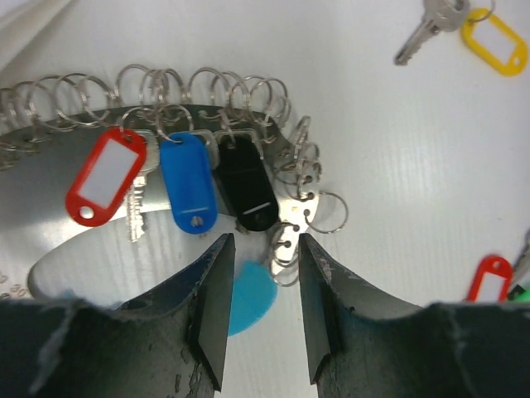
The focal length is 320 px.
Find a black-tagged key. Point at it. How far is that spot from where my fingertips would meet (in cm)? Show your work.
Where the fingertips would meet: at (264, 240), depth ≈ 14.9 cm
Black-tagged key: at (247, 186), depth ≈ 16.0 cm
Forward = object depth − fingertip depth = 16.0 − 14.9 = 1.1 cm
Right of the fingertips ≈ -0.9 cm
Down from the fingertips ≈ -2.5 cm
Distance = √(forward² + right² + down²) = √(1.1² + (-0.9)² + (-2.5)²) = 2.9 cm
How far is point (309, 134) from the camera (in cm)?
16.8
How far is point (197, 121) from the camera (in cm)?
15.6
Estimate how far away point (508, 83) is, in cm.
18.8
